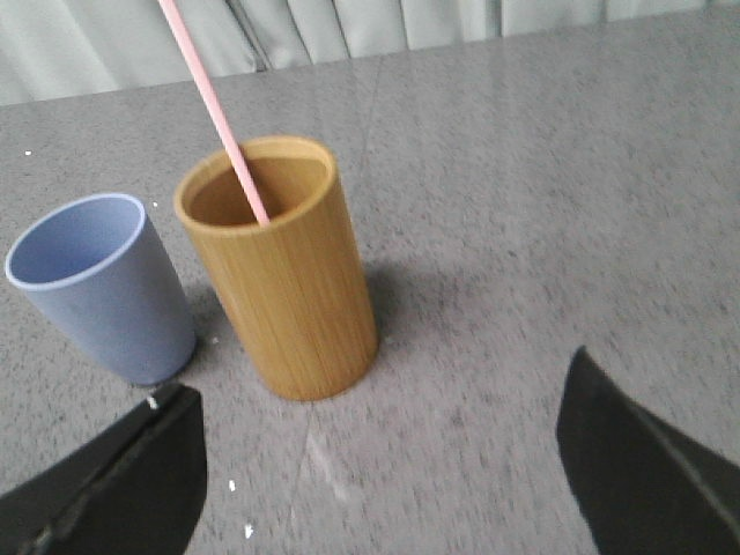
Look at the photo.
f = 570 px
<question>Along the direction of approach, how far does the pale pink chopstick at <183, 43> lie ahead of the tips, in centimeters? A rough figure will do. Answer in a sentence.</question>
<answer>The forward distance from the fingertips along the gripper's axis to the pale pink chopstick at <183, 43> is 20 centimetres.</answer>
<question>Along the direction of approach, how far does the blue cup at <88, 280> lie ahead of the tips, in centimeters? A rough figure will do. Answer in a sentence.</question>
<answer>The forward distance from the fingertips along the gripper's axis to the blue cup at <88, 280> is 17 centimetres.</answer>
<question>Along the direction of approach, how far does the bamboo cup at <286, 276> lie ahead of the tips, in centimeters? A rough figure will do. Answer in a sentence.</question>
<answer>The forward distance from the fingertips along the gripper's axis to the bamboo cup at <286, 276> is 15 centimetres.</answer>
<question>left or right to line up w/ the bamboo cup at <286, 276>? Answer in a sentence.</question>
<answer>To reach the bamboo cup at <286, 276>, the hand has to go left.</answer>
<question>The gripper should point straight at the pale pink chopstick at <183, 43>. How far must it move in each in-plane direction, in centimeters? A rough figure will do. Answer in a sentence.</question>
<answer>Pointing the fingers straight at the pale pink chopstick at <183, 43> calls for a shift of 9 centimetres left and 7 centimetres up.</answer>
<question>Work out how far left or right the blue cup at <88, 280> is from the claw. [centimeters] A rough figure will do. Answer in a sentence.</question>
<answer>The horizontal offset in the image from the tool tip to the blue cup at <88, 280> is 15 centimetres left.</answer>
